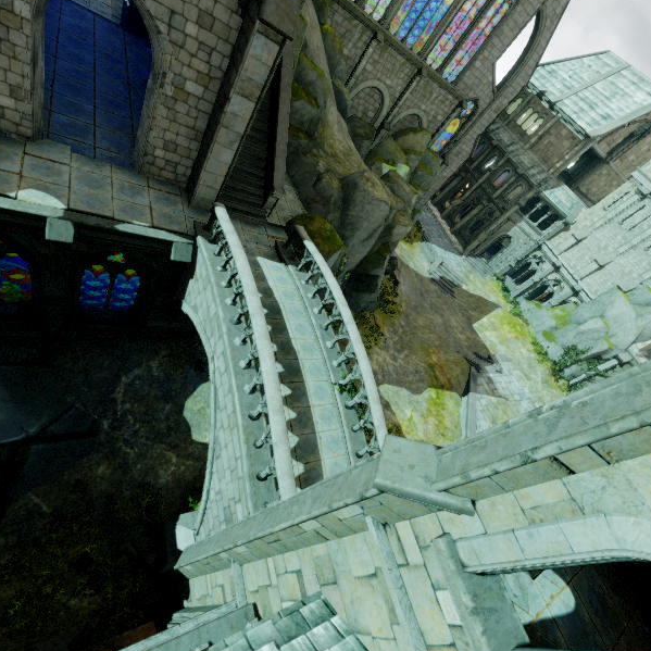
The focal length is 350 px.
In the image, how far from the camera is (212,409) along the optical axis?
982cm

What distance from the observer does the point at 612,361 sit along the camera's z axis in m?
32.6

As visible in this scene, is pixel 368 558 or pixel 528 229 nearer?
pixel 368 558

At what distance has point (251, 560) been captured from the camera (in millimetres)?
6946

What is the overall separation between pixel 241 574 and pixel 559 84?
163 ft

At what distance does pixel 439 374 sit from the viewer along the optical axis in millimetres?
25671

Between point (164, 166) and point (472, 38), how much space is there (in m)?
31.4

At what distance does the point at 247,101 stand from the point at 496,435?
35.4 feet

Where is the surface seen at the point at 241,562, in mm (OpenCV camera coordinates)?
(-1780, 5032, 7253)

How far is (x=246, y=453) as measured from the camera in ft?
25.9

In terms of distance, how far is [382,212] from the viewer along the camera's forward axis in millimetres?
17692

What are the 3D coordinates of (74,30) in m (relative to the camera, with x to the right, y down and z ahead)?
(-10.50, -12.29, 14.57)

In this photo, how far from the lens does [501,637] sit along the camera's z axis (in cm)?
330

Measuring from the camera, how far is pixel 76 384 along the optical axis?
511 inches

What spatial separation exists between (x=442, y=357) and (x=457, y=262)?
15527 mm

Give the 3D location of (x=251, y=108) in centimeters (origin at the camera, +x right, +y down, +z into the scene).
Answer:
(-217, -635, 1027)

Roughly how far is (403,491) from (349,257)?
653 inches

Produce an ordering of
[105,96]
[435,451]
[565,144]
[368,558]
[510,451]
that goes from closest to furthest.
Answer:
1. [510,451]
2. [435,451]
3. [368,558]
4. [105,96]
5. [565,144]

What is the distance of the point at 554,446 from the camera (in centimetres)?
278

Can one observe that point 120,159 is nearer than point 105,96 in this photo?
Yes

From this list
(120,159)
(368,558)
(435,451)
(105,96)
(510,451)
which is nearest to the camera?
(510,451)

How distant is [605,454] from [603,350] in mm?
37296

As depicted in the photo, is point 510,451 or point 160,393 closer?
point 510,451
